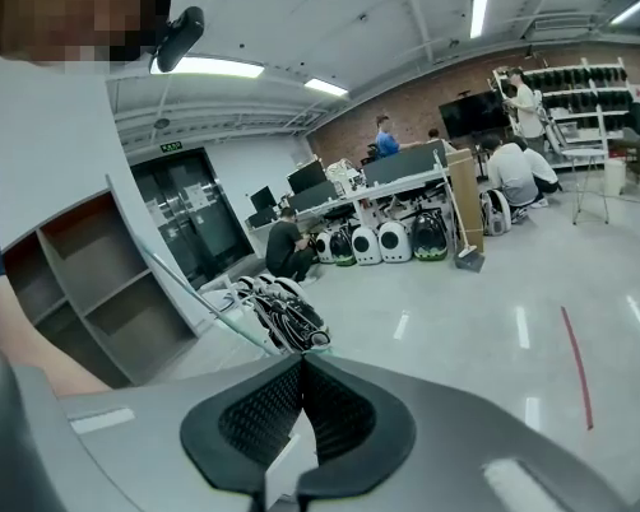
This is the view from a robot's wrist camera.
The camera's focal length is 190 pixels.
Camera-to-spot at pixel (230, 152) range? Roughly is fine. 3.5 meters
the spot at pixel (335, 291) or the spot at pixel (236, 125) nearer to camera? the spot at pixel (335, 291)
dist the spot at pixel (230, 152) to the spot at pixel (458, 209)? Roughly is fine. 4.1 meters
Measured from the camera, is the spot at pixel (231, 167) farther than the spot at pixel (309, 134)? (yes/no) no
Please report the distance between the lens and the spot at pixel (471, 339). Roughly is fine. 0.9 meters
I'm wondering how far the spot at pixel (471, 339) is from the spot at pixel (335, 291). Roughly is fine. 1.3 meters
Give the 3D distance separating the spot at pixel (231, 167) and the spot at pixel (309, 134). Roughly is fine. 2.6 meters
